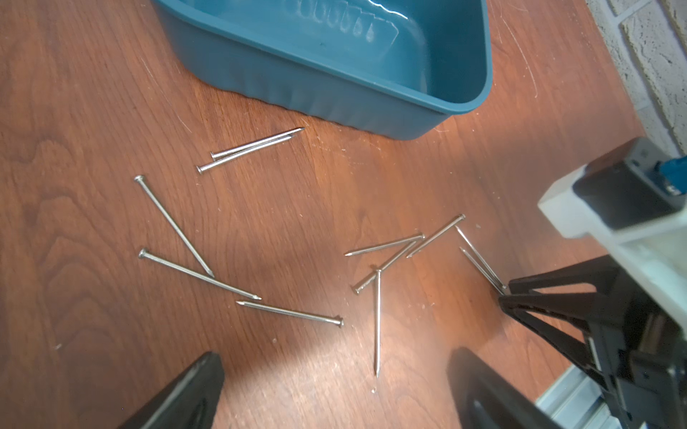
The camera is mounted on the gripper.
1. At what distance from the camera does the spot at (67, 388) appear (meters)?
0.125
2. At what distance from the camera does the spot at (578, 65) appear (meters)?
0.374
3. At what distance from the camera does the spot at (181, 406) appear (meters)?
0.069
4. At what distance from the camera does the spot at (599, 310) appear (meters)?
0.148
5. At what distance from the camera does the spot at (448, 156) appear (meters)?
0.248
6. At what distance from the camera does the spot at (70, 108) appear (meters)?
0.150
